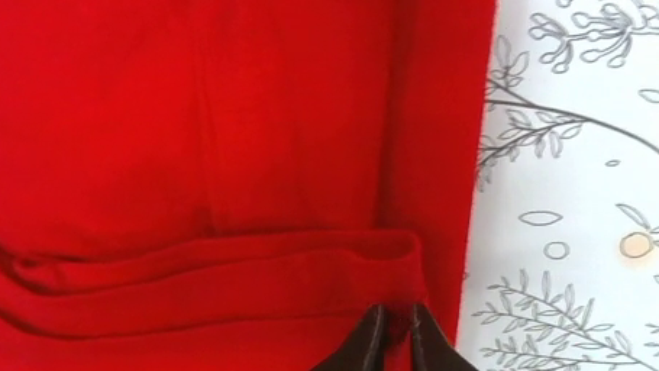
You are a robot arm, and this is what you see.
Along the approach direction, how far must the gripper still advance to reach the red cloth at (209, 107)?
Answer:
1.6 in.
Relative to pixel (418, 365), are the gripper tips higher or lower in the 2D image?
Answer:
Higher.
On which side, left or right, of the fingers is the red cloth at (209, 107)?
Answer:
Left.
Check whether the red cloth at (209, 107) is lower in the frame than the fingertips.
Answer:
No.
